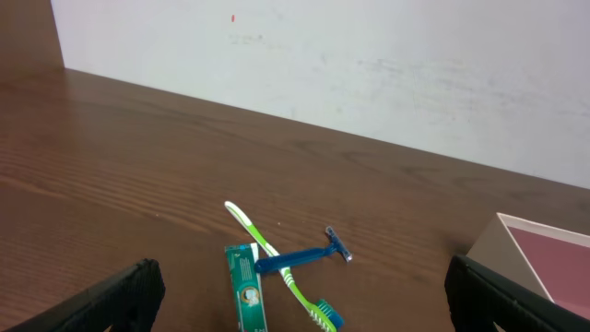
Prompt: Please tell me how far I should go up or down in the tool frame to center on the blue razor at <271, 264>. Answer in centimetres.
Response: Shift 13.7 centimetres down.

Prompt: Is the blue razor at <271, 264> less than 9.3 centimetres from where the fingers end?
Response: Nope

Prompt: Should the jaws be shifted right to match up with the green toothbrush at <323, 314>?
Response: Yep

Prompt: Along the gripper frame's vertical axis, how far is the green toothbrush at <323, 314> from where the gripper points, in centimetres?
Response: The gripper should go 15.4 centimetres down.

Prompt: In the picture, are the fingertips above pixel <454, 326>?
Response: Yep.

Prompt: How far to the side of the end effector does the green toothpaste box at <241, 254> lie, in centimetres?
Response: Probably 5.5 centimetres left.

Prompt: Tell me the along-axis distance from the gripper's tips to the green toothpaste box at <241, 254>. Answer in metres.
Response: About 0.154 metres.

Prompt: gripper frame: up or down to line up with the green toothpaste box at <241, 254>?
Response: It's down.

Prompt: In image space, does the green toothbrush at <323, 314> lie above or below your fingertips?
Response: In the picture, the green toothbrush at <323, 314> is below the fingertips.

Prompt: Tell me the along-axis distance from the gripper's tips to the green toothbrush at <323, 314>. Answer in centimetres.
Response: Around 10.4 centimetres forward.

